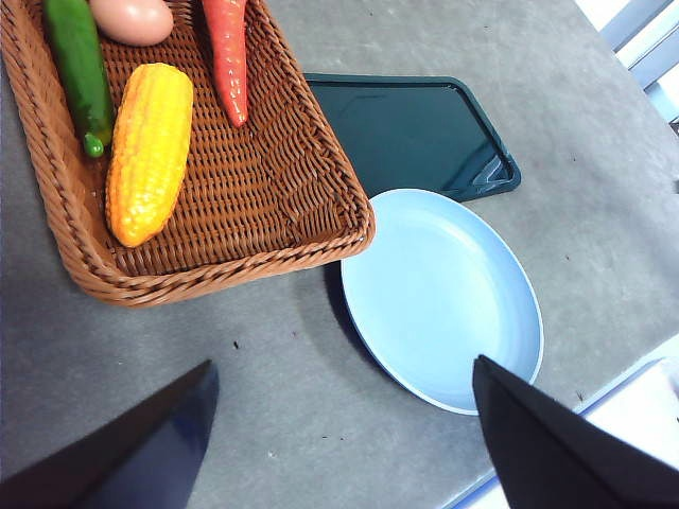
1. If the arm is centered on the cucumber and needs to be centered on the carrot, does it move left or right in the camera view?
(1) right (2) left
1
2. Taking image rows numbered from the top, is the row of the carrot minus the row of the corn positive or negative?
(1) positive (2) negative
2
3. Scanning this photo from bottom to top, which of the egg @ <132, 18> or the corn do you reach last?
(1) the corn (2) the egg
2
4. In a sideways sweep starting at the far right edge of the camera view, does the gripper line up with the cucumber after or before its current spot?
(1) before (2) after
2
